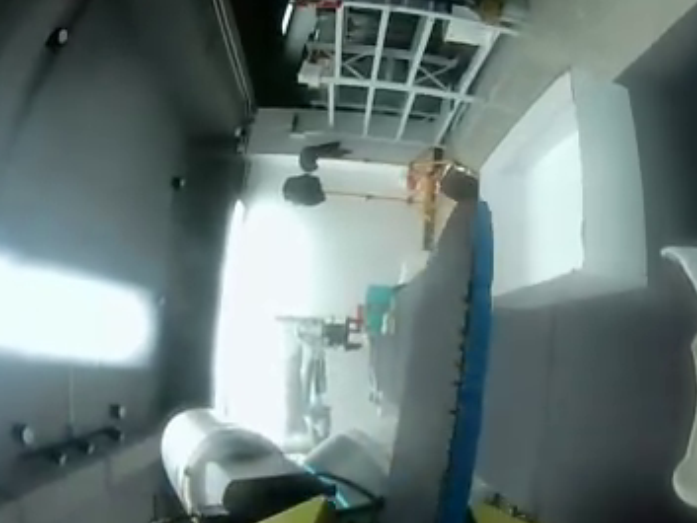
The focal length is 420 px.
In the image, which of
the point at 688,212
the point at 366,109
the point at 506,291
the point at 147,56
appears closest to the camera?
the point at 688,212

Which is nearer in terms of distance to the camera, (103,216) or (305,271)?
(103,216)

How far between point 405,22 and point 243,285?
331.5cm

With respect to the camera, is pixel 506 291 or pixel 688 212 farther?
pixel 506 291

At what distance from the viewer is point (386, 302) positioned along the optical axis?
2.990 m

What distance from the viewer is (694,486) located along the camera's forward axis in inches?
6.88

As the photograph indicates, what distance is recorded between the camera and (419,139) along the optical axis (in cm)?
497.9

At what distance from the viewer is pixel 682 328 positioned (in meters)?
0.327

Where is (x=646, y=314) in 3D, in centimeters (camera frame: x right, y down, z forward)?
(34.5, 4.7, 39.3)

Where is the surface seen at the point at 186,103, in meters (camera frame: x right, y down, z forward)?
(-1.788, -1.792, 4.136)

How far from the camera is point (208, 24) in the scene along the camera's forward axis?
138.37 inches

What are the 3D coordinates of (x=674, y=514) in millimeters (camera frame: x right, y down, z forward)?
(329, 241, 266)

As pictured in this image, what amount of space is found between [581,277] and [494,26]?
3.170 meters

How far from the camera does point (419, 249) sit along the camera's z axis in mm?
4829

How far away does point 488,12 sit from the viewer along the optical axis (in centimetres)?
273.2

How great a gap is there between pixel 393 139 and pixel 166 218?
9.244ft

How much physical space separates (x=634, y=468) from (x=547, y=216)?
0.413 meters

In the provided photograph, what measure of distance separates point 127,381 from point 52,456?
55.64 inches

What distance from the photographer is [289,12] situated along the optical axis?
435.7 cm

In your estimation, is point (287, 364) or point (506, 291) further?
point (287, 364)

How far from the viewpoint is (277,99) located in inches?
208.41

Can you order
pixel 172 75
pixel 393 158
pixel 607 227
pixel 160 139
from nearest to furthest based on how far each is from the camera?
pixel 607 227 < pixel 172 75 < pixel 160 139 < pixel 393 158

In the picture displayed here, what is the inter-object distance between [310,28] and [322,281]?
9.963 ft
